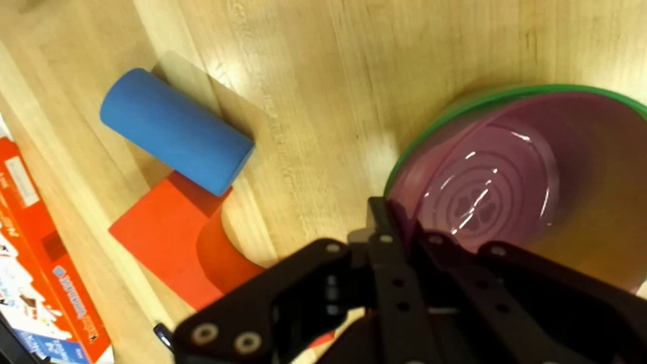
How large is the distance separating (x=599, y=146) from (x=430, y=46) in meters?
0.089

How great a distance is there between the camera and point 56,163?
0.943 feet

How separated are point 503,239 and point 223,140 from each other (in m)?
0.168

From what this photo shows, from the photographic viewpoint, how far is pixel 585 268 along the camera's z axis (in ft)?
0.578

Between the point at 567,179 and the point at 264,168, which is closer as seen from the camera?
the point at 567,179

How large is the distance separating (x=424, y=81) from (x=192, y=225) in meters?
0.160

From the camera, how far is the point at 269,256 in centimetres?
28.4

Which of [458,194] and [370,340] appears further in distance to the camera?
[458,194]

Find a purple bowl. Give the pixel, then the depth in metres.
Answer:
(479, 187), 0.199 metres

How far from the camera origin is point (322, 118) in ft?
0.703

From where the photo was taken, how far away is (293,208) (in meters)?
0.254

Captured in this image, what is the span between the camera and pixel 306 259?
11.2 centimetres

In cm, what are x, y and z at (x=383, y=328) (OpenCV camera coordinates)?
(1.2, 3.0, 7.7)

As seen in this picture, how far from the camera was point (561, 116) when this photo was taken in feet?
0.553

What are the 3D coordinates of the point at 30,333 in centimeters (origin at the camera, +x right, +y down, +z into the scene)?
(-30.2, 15.5, 38.1)

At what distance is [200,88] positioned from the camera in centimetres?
22.4

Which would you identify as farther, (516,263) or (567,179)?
(567,179)

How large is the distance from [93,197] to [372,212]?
25.1cm
